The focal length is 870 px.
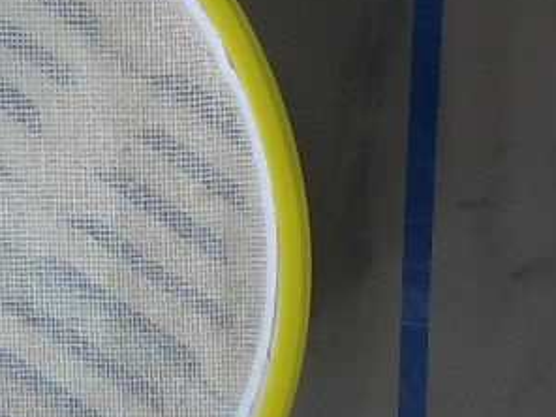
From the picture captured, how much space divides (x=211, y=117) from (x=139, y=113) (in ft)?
0.059

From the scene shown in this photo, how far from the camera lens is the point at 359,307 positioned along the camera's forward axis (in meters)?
0.314

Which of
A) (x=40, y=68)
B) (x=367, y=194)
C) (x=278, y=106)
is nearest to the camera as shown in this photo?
(x=278, y=106)

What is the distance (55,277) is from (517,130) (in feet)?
0.575

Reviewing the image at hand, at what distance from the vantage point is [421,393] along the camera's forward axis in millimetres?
317

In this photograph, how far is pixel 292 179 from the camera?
194 mm

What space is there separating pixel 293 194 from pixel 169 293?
4.9 cm

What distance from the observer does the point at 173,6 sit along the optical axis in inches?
8.49

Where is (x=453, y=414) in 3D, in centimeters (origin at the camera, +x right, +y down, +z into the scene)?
(6.3, 7.4, 31.9)

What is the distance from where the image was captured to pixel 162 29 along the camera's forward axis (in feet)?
0.711

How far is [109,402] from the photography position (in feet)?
0.734

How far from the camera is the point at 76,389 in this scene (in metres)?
0.223

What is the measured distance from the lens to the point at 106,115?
21.8cm

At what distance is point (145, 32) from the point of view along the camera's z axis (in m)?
0.217

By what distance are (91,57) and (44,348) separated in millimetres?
76

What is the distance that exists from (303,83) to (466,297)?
0.096 meters

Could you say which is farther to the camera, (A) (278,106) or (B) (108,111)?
(B) (108,111)

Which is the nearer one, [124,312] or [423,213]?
[124,312]

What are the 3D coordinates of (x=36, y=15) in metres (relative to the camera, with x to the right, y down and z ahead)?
(-0.060, -0.048, 0.215)

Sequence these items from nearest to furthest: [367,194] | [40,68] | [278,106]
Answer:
[278,106] → [40,68] → [367,194]

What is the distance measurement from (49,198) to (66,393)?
5.2cm

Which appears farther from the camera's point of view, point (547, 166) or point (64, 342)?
point (547, 166)

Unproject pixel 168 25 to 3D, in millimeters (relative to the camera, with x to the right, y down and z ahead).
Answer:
(-27, -46, 217)
